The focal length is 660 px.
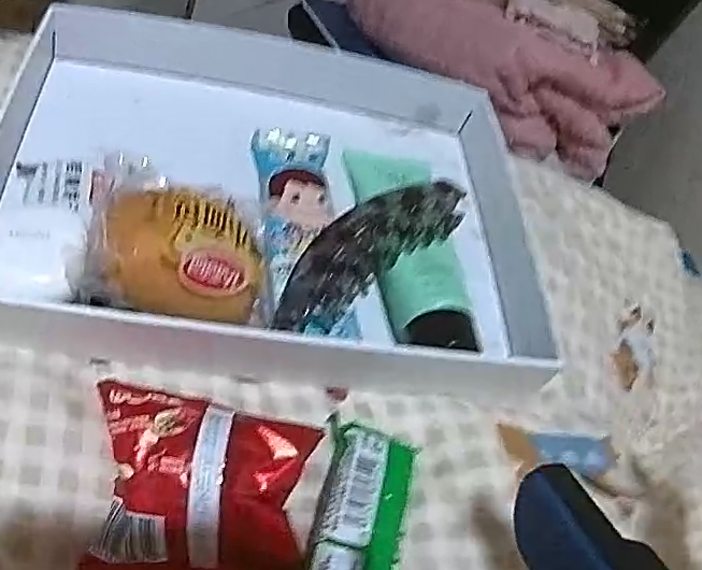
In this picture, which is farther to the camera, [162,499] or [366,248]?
[366,248]

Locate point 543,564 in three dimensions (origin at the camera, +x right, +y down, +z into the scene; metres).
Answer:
(0.032, 0.044, 0.097)

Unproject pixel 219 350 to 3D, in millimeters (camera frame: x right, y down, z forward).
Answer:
(-50, 25, 251)

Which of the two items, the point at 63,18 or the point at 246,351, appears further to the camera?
the point at 63,18

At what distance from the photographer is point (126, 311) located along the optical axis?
24.3 centimetres

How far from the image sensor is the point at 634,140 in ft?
3.27

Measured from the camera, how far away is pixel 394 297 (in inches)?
11.91

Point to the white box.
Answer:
[519,261]

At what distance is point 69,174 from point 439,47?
58.0cm

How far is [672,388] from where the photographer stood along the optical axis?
0.44 metres

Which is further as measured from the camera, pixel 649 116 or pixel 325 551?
pixel 649 116

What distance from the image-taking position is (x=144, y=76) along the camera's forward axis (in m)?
0.36

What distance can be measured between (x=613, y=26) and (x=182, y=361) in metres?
0.81

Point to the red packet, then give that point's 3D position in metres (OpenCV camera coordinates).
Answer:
(202, 493), at (-0.047, 0.068, 0.205)

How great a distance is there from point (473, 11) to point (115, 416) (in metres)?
0.70

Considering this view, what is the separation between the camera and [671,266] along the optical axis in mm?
465

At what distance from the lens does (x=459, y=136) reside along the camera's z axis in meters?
0.42

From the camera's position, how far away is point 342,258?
0.926ft

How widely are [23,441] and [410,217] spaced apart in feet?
0.64
